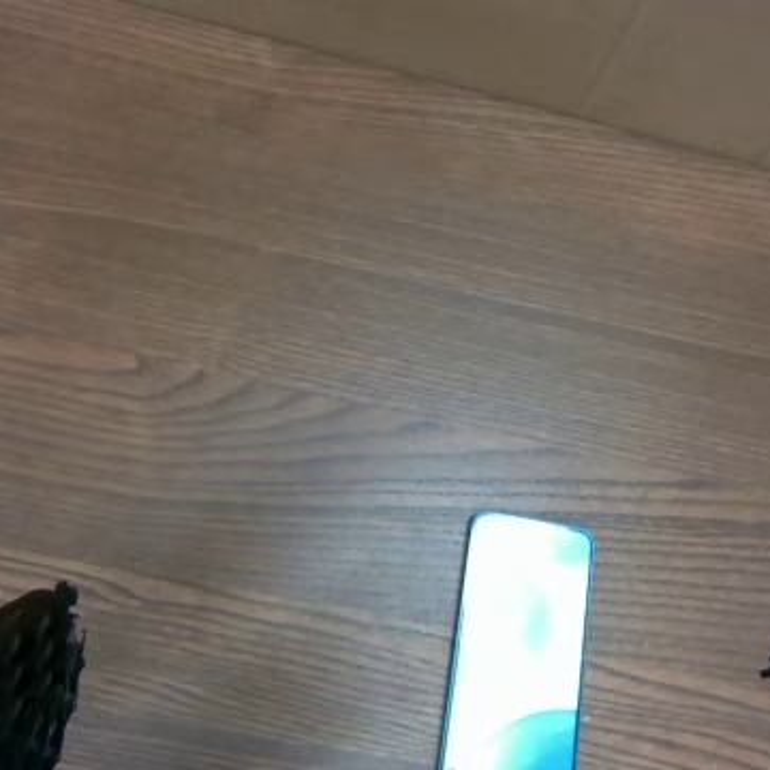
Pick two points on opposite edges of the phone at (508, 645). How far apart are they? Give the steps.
True size ≈ 7.4 cm
Edges: (456, 639), (582, 654)
Size in pixels = √((582 - 456)² + (654 - 639)²) = 127 px
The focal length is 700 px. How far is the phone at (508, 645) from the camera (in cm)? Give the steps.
Depth = focal length × true size / size in pixels = 700 × 7.4 / 127 = 40.8 cm
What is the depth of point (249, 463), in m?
0.41
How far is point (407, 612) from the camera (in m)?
0.40
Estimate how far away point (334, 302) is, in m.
0.45
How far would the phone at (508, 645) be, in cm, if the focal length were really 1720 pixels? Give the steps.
Depth = focal length × true size / size in pixels = 1720 × 7.4 / 127 = 100.2 cm
